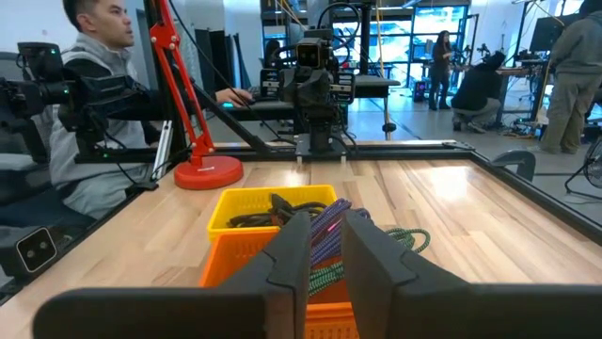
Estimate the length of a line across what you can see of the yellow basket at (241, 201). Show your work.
Physical size ~ 16.3 cm
Opposite edges: (211, 217), (335, 193)
Size in pixels = sqrt((335 - 211)**2 + (217 - 193)**2) = 126 px
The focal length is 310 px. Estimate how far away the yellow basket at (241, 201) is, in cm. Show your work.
Distance = focal length * physical size / size in pixels = 310 * 16.3 / 126 = 40.1 cm
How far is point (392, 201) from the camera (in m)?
0.54
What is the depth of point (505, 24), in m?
4.24
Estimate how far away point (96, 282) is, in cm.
35.9
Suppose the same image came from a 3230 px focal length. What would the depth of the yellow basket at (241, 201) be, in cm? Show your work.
Distance = focal length * physical size / size in pixels = 3230 * 16.3 / 126 = 417.8 cm
